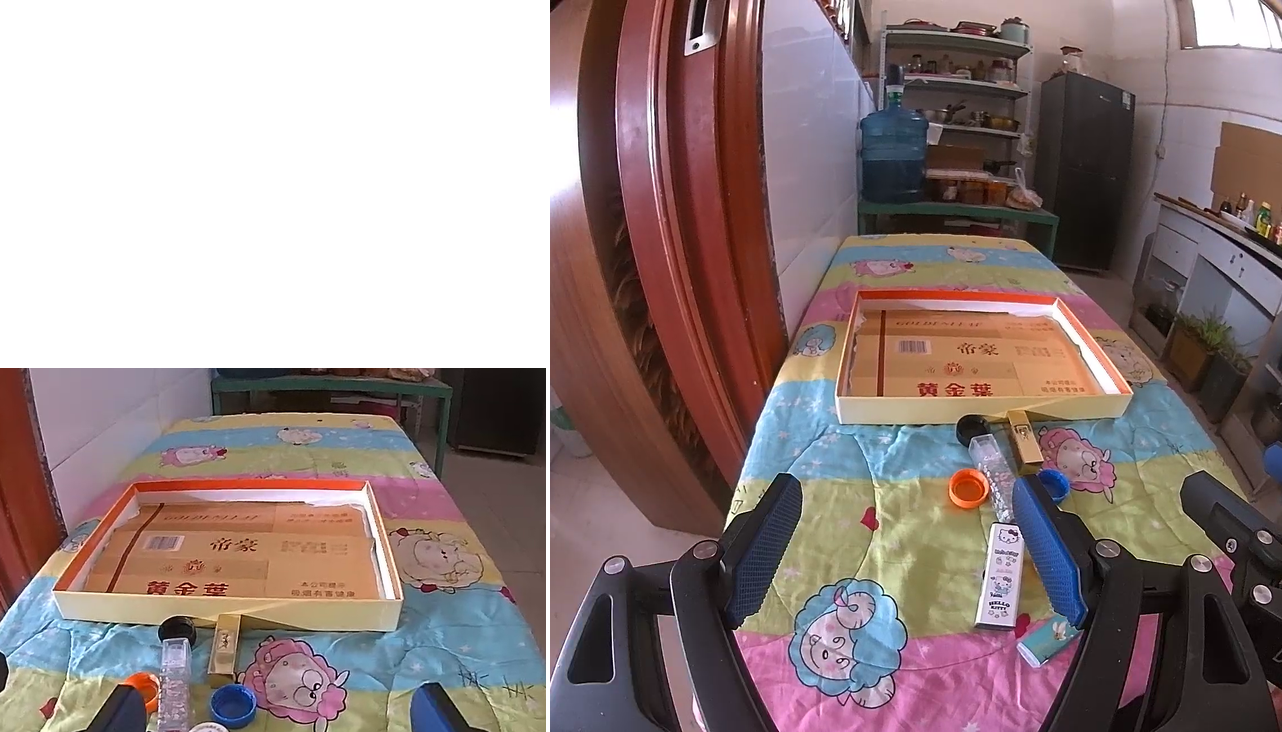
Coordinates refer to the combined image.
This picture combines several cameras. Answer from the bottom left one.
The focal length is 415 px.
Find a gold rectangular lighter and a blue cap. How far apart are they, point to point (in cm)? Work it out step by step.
Gold rectangular lighter: pixel (223, 650), depth: about 29.8 cm
Blue cap: pixel (233, 706), depth: about 27.4 cm
Gap across the image: about 3.7 cm
Depth gap = 29.8 - 27.4 = 2.4 cm
Total distance = sqrt(gap across the image^2 + depth gap^2) = sqrt(3.7^2 + 2.4^2) = 4.4 cm
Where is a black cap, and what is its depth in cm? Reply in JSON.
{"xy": [178, 628], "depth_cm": 32.3}
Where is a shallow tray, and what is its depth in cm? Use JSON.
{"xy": [218, 610], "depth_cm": 32.7}
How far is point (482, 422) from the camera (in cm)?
209.3
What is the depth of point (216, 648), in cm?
30.0
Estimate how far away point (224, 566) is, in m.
0.40
